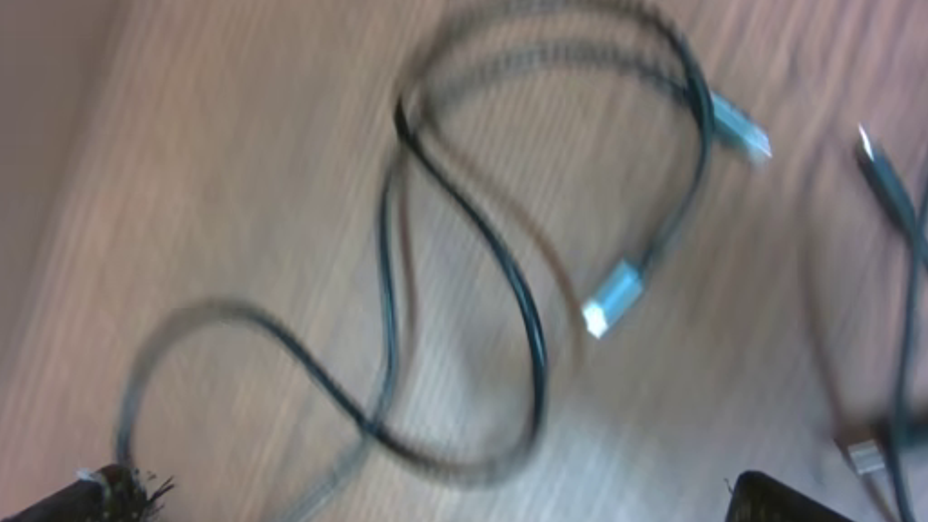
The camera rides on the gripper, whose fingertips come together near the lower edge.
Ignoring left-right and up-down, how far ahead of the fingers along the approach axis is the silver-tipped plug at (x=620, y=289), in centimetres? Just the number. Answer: 14.1
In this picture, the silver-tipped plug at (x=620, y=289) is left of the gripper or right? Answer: right
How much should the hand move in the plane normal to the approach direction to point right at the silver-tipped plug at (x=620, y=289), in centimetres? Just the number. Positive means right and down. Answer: 7.0, 2.8
